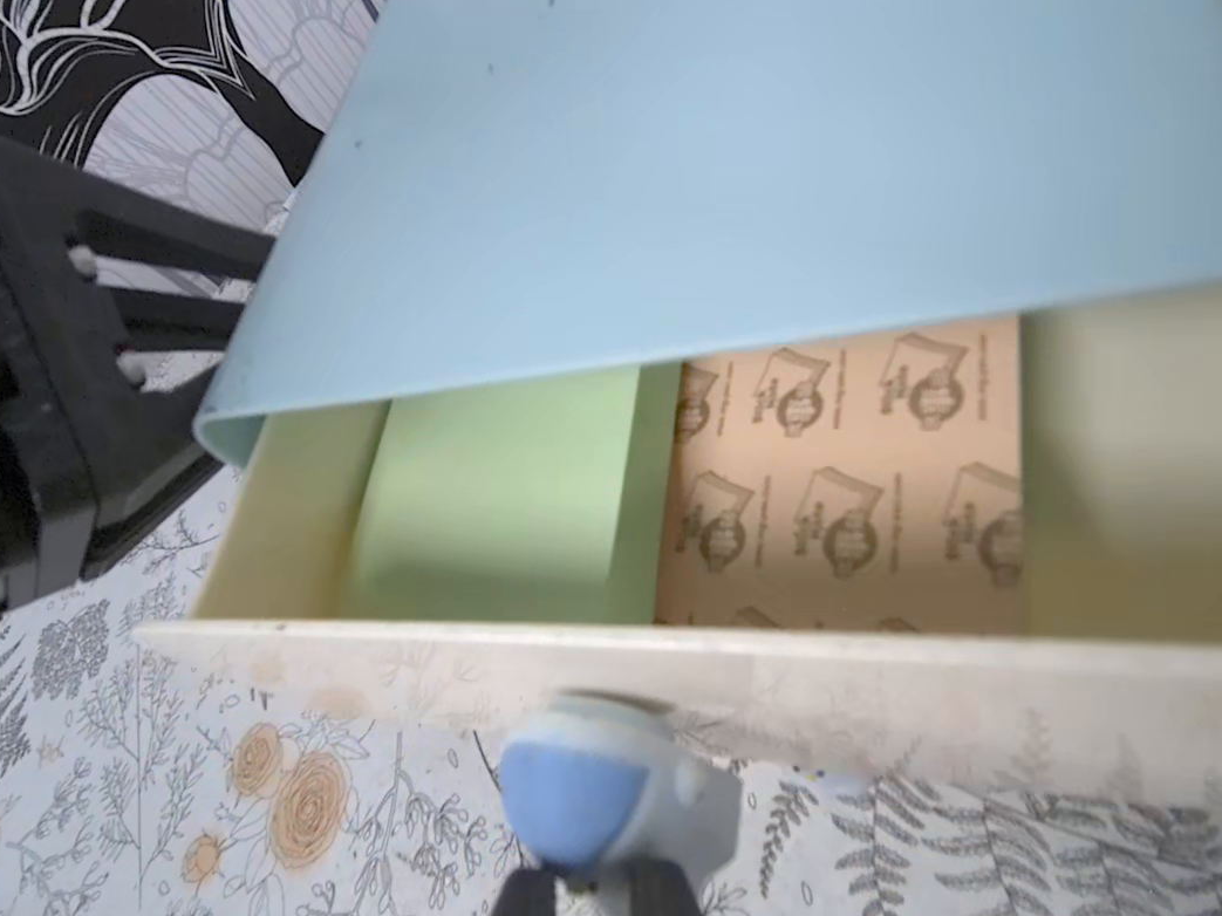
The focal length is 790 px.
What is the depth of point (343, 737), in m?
0.313
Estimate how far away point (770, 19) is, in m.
0.122
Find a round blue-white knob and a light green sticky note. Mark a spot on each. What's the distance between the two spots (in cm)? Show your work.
Round blue-white knob: pixel (580, 801), depth: about 9.6 cm
Light green sticky note: pixel (497, 484), depth: about 14.6 cm
Offset across the image: about 3.8 cm
Depth offset = 14.6 - 9.6 = 5.0 cm
Distance = sqrt(offset across the image^2 + depth offset^2) = sqrt(3.8^2 + 5.0^2) = 6.3 cm
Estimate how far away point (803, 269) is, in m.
0.096
